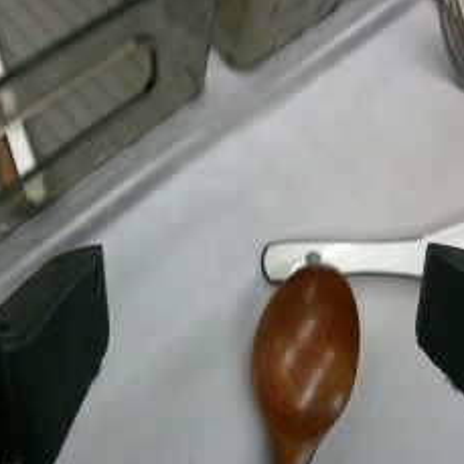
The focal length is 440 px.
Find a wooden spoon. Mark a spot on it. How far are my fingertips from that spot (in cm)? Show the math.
Where the fingertips would meet: at (266, 268), depth ≈ 11.4 cm
Wooden spoon: at (308, 335), depth ≈ 16.5 cm
Ahead = object depth − fingertip depth = 16.5 − 11.4 = 5.1 cm
Right of the fingertips ≈ 2.1 cm
Down from the fingertips ≈ 2.8 cm
Total distance = √(ahead² + right² + down²) = √(5.1² + 2.1² + 2.8²) = 6.2 cm
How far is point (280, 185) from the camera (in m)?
0.20
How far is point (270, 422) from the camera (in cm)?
16.0
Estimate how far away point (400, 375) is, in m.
0.18
